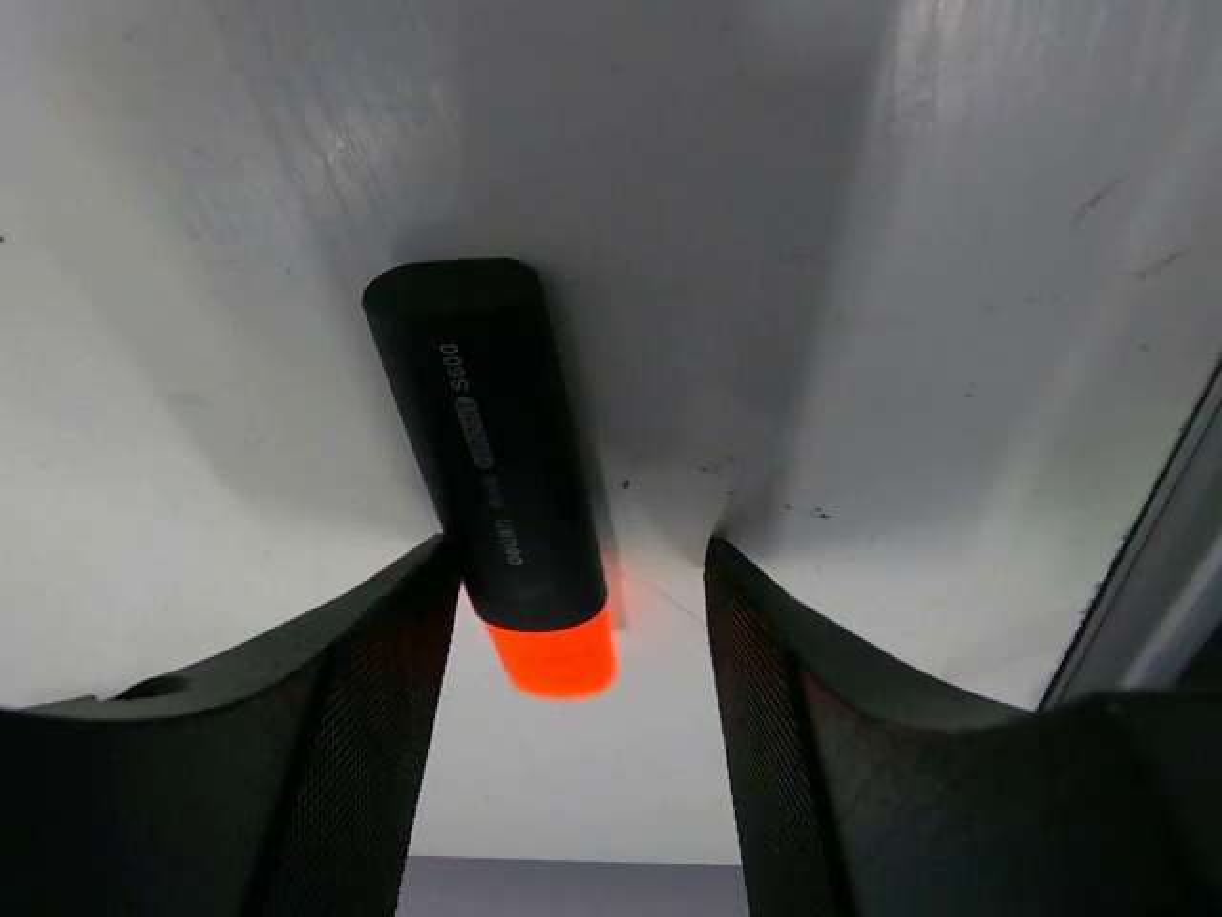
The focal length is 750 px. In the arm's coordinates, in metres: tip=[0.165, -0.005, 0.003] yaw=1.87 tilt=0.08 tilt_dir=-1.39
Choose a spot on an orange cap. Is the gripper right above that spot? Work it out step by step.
Orange cap: at (566, 663)
Spot straight below the gripper: (578, 552)
Gap right in the picture ≈ -0.002 m
Gap up in the picture ≈ -0.024 m
Picture right, in the arm's axes = (cos(yaw), sin(yaw)) = (cos(1.87), sin(1.87)) = (-0.295, 0.956)
Picture up, in the arm's axes = (-sin(yaw), cos(yaw)) = (-0.956, -0.295)
Move = gap right × picture right + gap up × picture up = -0.002 × (-0.295, 0.956) + (-0.024) × (-0.956, -0.295) = (0.024, 0.005) m
Goal = tip + move = (0.165, -0.005) + (0.024, 0.005) = (0.189, 0.000) m
Distance to move = √(0.024² + 0.005²) = 0.025 m
Lined up (within 0.02 m)? 0.025 ≥ 0.02, so no
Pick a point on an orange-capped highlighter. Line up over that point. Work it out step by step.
Orange-capped highlighter: at (464, 339)
Spot straight below the gripper: (578, 552)
Gap right in the picture ≈ -0.013 m
Gap up in the picture ≈ 0.059 m
Picture right, in the arm's axes = (cos(yaw), sin(yaw)) = (cos(1.87), sin(1.87)) = (-0.295, 0.956)
Picture up, in the arm's axes = (-sin(yaw), cos(yaw)) = (-0.956, -0.295)
Move = gap right × picture right + gap up × picture up = -0.013 × (-0.295, 0.956) + 0.059 × (-0.956, -0.295) = (-0.053, -0.030) m
Goal = tip + move = (0.165, -0.005) + (-0.053, -0.030) = (0.112, -0.035) m
Distance to move = √((-0.053)² + (-0.030)²) = 0.061 m
Lined up before the move (within 0.02 m)? 0.061 ≥ 0.02, so no
